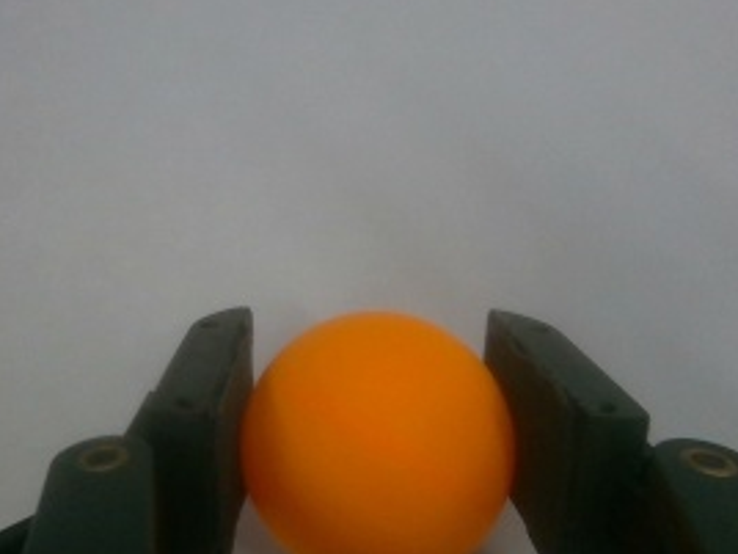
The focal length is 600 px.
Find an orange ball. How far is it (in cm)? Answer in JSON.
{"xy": [375, 445], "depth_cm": 6.9}
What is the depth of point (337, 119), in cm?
14.7
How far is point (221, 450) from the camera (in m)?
0.070
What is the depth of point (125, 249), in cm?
13.3
